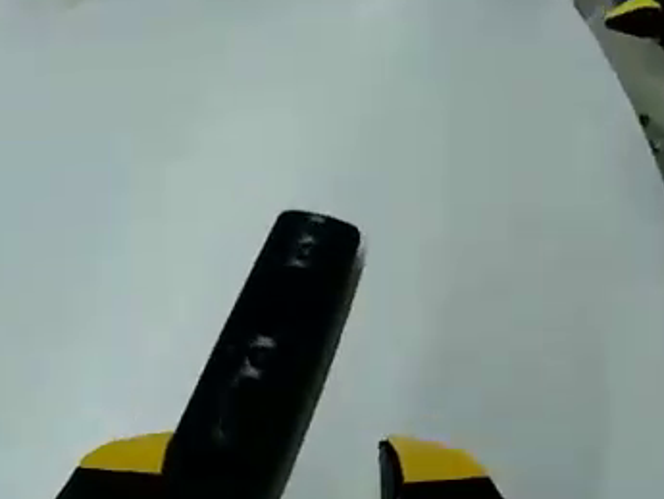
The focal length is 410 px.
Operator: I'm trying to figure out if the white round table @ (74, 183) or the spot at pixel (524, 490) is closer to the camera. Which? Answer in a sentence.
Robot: In this photo, of the white round table @ (74, 183) and the spot at pixel (524, 490), the one closer to the camera is the spot at pixel (524, 490).
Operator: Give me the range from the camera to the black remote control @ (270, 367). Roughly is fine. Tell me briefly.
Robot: The depth of the black remote control @ (270, 367) is 14 cm.
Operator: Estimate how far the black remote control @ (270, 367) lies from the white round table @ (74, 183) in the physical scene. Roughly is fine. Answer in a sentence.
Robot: Between the white round table @ (74, 183) and the black remote control @ (270, 367), the distance is 15 cm.
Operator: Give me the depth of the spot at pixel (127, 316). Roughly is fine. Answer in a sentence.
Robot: Judging by eye, the spot at pixel (127, 316) is 15 cm from the camera.
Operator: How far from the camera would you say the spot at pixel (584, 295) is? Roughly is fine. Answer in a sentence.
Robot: The picture puts the spot at pixel (584, 295) at a depth of 19 cm.
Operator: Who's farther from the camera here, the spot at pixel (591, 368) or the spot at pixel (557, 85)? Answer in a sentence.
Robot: For the spot at pixel (591, 368) versus the spot at pixel (557, 85), the deeper object is the spot at pixel (557, 85).
